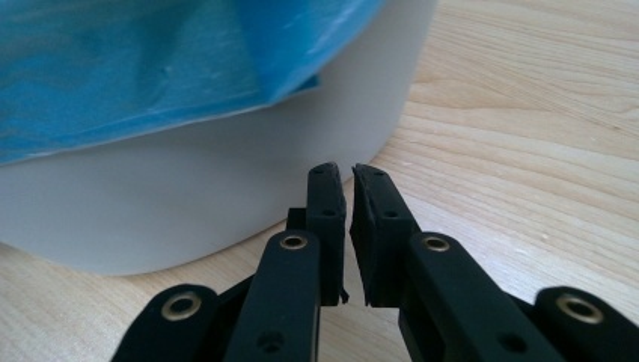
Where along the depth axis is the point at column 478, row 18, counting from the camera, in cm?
about 22.4 cm

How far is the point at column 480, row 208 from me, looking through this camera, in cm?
about 14.6 cm

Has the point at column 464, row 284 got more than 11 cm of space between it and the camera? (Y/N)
N

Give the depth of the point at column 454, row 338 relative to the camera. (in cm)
about 5.3 cm

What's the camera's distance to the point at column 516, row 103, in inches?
about 7.1 in

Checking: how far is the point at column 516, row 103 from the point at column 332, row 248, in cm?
about 15.8 cm

